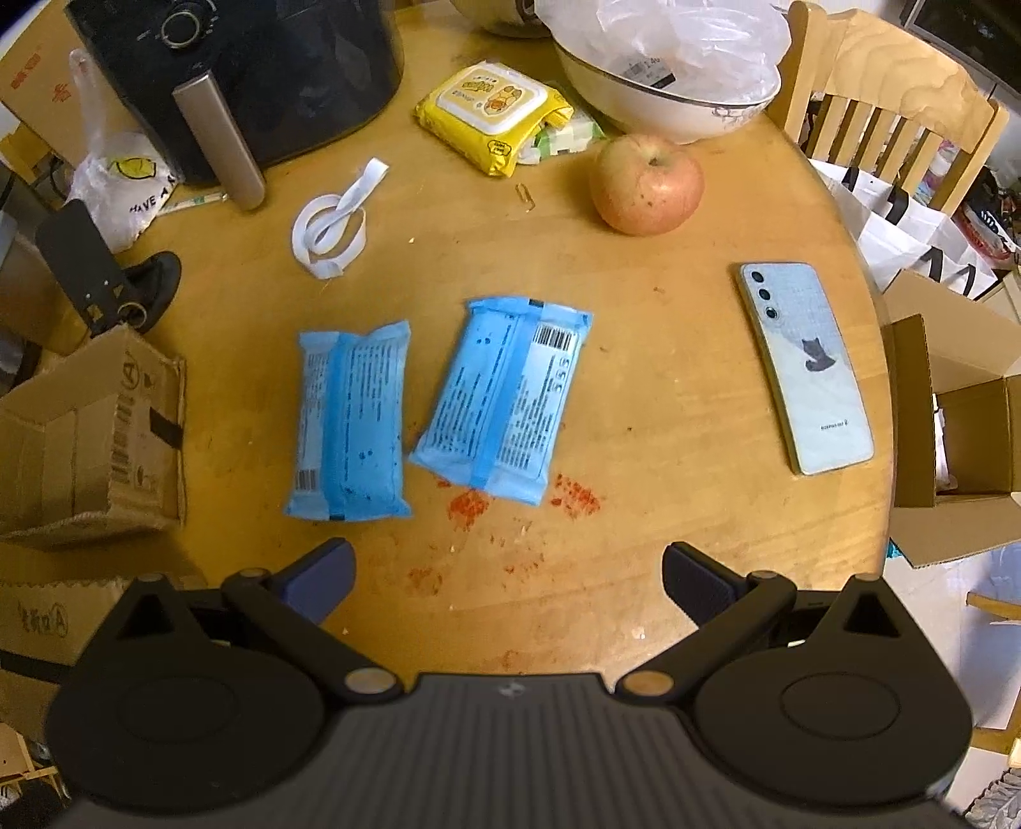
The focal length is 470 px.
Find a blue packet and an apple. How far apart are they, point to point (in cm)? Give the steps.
Blue packet: at (491, 435), depth ~ 27.2 cm
Apple: at (646, 182), depth ~ 25.7 cm
Difference across the image ~ 18.4 cm
Depth difference = 27.2 - 25.7 = 1.5 cm
Distance = sqrt(difference across the image**2 + depth difference**2) = sqrt(18.4**2 + 1.5**2) = 18.5 cm
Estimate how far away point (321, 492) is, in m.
0.263
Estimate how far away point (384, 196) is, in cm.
34.2
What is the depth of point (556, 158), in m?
0.345
